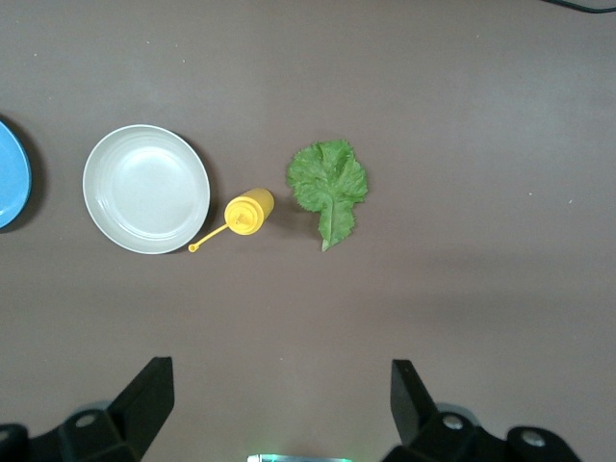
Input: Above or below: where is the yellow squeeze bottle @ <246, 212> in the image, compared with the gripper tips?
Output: above
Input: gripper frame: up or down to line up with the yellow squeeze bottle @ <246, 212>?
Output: up
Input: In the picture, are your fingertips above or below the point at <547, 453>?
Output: above
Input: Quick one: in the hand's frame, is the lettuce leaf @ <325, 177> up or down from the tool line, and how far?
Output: 96 mm up
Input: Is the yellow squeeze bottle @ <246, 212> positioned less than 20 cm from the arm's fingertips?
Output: no
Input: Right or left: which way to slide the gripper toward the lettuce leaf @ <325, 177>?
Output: right
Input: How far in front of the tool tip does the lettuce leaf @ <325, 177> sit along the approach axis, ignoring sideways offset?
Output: 415 mm
